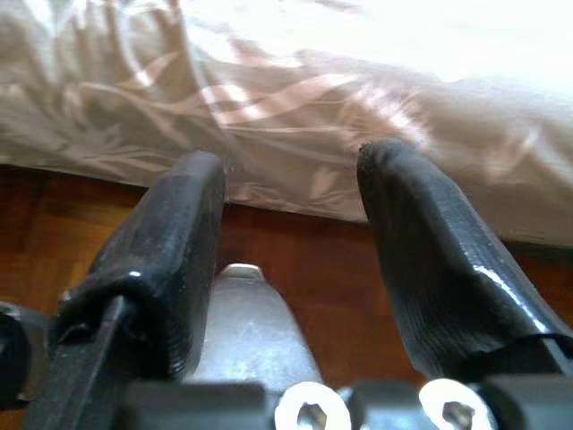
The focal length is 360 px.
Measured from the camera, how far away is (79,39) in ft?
0.975

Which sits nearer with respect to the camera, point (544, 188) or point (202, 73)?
point (202, 73)

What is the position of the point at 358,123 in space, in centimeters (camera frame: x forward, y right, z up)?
(34.6, 7.3, 8.7)

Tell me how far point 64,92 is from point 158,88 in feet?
0.285

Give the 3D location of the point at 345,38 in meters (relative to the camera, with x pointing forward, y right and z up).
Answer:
(0.327, 0.057, 0.161)

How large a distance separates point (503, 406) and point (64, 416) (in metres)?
0.064

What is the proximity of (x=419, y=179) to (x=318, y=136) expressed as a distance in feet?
0.967

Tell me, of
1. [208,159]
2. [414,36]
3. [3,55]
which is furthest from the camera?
[414,36]

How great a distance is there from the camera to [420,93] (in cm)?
34.2

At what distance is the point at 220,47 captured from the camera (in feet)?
1.010

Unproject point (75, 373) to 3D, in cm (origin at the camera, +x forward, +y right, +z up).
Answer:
(5.6, -3.3, -2.6)

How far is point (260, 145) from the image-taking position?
0.369 metres

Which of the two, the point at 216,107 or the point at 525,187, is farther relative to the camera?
the point at 525,187

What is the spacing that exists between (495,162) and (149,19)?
37.1 cm

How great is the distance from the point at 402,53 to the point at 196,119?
0.681 ft

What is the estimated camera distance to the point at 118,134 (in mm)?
369

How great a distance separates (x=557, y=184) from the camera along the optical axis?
0.406 m

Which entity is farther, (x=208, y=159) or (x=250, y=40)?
(x=250, y=40)

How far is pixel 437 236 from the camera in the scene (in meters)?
0.061

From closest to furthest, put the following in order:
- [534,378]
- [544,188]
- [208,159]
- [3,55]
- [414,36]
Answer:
1. [534,378]
2. [208,159]
3. [3,55]
4. [414,36]
5. [544,188]

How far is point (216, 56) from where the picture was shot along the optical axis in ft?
1.014

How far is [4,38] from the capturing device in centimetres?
29.2

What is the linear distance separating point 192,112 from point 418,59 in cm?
22.4
